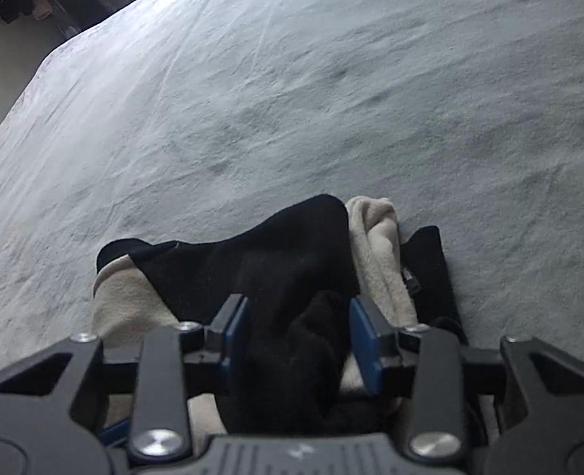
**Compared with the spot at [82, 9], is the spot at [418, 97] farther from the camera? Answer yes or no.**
no

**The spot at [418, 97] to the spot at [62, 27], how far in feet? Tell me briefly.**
Best guess: 8.8 ft.

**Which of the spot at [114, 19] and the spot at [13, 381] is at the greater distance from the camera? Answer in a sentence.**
The spot at [114, 19] is more distant.

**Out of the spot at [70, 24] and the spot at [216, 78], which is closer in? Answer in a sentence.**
The spot at [216, 78] sits closer.

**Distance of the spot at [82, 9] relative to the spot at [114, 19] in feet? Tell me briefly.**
Looks like 3.9 ft.

